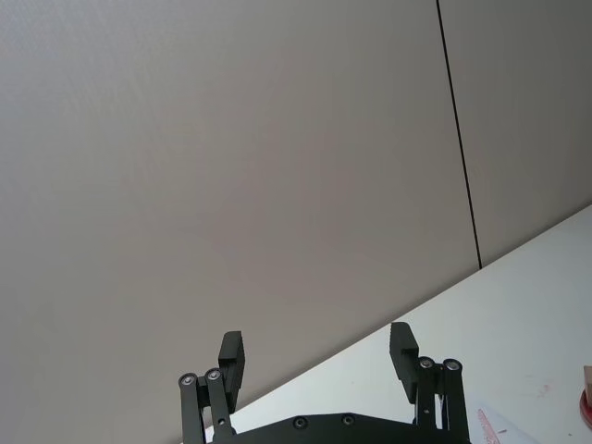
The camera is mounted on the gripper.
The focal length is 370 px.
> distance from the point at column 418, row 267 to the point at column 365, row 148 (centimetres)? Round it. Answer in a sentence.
The distance is about 19 cm.
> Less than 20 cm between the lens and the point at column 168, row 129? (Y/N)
N.
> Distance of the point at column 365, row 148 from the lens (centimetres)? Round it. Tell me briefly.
Depth: 45 cm.
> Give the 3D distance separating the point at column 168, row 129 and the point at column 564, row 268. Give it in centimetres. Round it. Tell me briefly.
Around 49 cm, point to point.
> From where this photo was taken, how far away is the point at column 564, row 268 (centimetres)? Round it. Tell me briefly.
Depth: 45 cm.
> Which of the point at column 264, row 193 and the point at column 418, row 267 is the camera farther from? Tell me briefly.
The point at column 418, row 267, by depth.
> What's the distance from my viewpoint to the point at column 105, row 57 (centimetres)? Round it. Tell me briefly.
About 31 cm.
